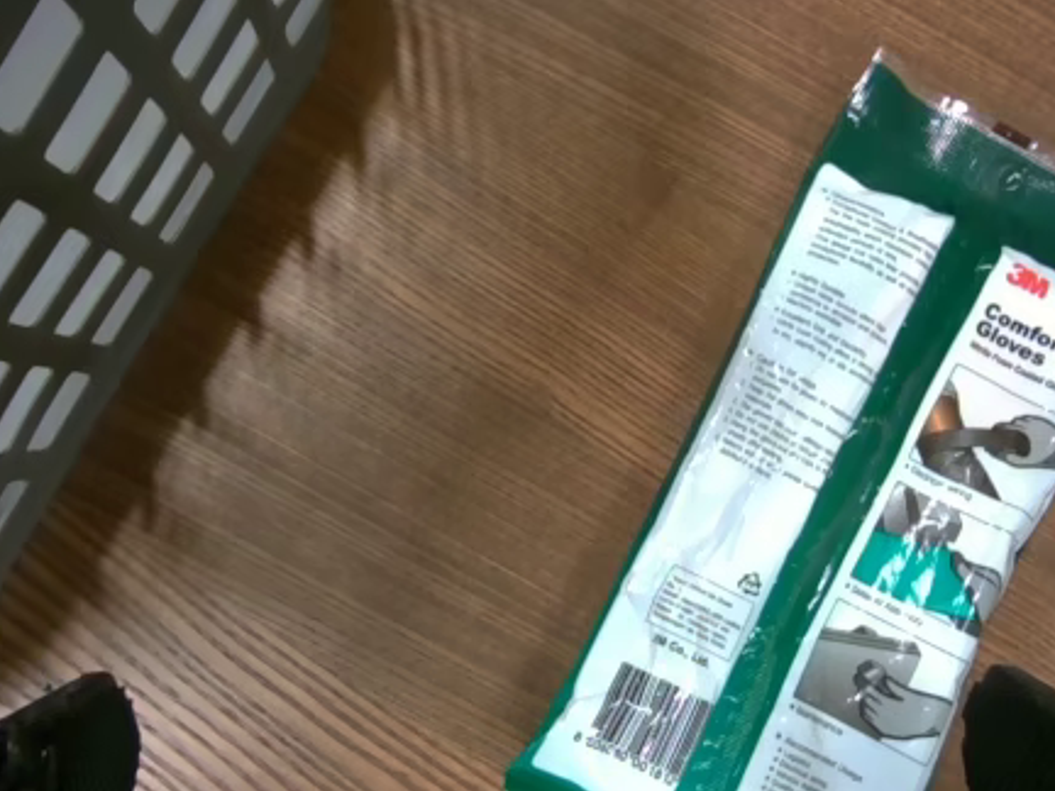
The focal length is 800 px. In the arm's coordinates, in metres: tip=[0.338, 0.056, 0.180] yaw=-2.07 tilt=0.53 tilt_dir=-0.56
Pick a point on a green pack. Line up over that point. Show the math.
Green pack: at (731, 753)
Where the gripper would land: (531, 569)
Gap right in the image: about 0.069 m
Gap up in the image: about -0.062 m
Image right, in the arm's axes = (cos(yaw), sin(yaw)) = (cos(-2.07), sin(-2.07)) = (-0.479, -0.878)
Image up, in the arm's axes = (-sin(yaw), cos(yaw)) = (0.878, -0.479)
Move = gap right * image right + gap up * image up = 0.069 * (-0.479, -0.878) + (-0.062) * (0.878, -0.479) = (-0.087, -0.031) m
Target = tip + move = (0.338, 0.056) + (-0.087, -0.031) = (0.251, 0.025) m
Distance to move = sqrt((-0.087)^2 + (-0.031)^2) = 0.092 m
Lined up before the move (within 0.02 m)? 0.092 >= 0.02, so no
